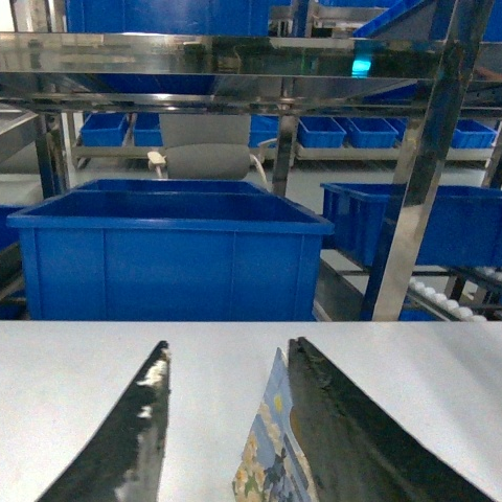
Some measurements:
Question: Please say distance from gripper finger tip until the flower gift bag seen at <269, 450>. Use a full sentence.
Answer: The separation between the fingertips and the flower gift bag seen at <269, 450> measures 23.8 cm.

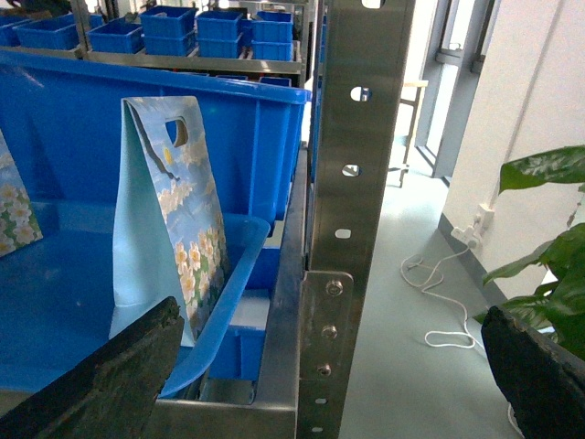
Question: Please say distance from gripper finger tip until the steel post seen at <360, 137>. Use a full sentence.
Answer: The separation between the fingertips and the steel post seen at <360, 137> measures 15.8 cm.

